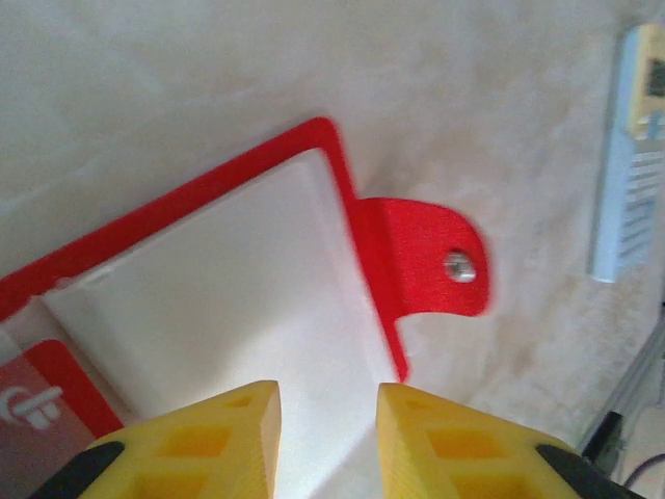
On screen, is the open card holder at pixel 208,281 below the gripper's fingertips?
No.
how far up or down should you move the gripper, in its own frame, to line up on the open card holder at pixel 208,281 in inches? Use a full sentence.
Viewed through the wrist-mounted camera, the open card holder at pixel 208,281 is displaced vertically from the gripper's boresight by 0.8 inches up.
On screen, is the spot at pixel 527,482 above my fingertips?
No.
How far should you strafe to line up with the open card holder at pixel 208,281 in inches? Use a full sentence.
With respect to the gripper tips, the lateral displacement of the open card holder at pixel 208,281 is 1.2 inches left.
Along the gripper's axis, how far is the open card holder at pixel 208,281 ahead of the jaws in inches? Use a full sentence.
Along the tool axis, the open card holder at pixel 208,281 sits beyond the tool tip by 0.7 inches.
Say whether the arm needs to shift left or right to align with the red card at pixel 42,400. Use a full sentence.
The red card at pixel 42,400 lies to the gripper's left.
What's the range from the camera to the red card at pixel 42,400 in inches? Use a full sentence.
The red card at pixel 42,400 lies at roughly 3.0 inches from the camera.
